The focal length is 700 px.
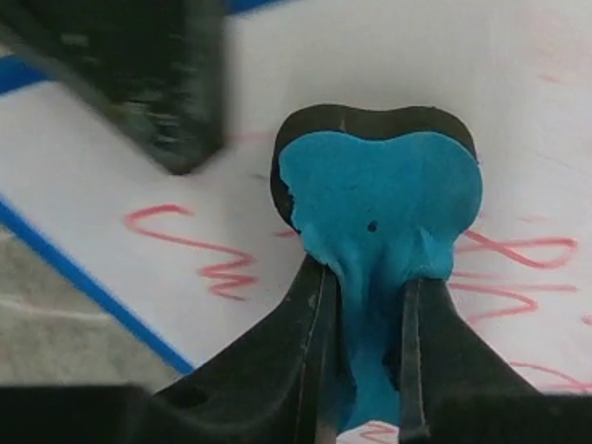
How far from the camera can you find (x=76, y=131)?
14.6 centimetres

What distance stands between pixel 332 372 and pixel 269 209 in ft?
0.172

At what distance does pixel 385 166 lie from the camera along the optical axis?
0.119m

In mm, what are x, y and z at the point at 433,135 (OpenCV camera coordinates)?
(23, -15, 116)

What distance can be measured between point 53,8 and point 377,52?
0.053 m

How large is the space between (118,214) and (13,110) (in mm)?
31

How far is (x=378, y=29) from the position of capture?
11.9 cm

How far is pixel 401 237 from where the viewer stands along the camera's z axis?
0.408ft

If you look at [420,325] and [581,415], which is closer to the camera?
[581,415]

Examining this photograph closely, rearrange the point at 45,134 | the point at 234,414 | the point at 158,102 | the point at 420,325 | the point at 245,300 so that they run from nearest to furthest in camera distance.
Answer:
the point at 234,414 → the point at 420,325 → the point at 158,102 → the point at 45,134 → the point at 245,300

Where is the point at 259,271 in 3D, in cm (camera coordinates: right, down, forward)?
(-0.8, 1.1, 17.0)

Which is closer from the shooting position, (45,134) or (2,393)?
(2,393)

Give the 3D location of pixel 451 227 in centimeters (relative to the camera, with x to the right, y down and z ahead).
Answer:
(2.8, 0.1, 12.3)

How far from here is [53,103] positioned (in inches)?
5.60

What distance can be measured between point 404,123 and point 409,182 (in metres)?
0.011

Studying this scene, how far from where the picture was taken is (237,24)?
0.119 meters

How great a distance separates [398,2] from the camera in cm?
11.6

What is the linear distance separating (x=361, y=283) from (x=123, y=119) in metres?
0.051

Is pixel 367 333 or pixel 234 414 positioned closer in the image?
pixel 234 414

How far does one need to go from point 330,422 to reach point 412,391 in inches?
1.22

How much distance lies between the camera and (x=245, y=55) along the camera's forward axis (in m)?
0.124

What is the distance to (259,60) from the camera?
0.125m

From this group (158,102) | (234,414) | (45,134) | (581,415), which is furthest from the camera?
(45,134)
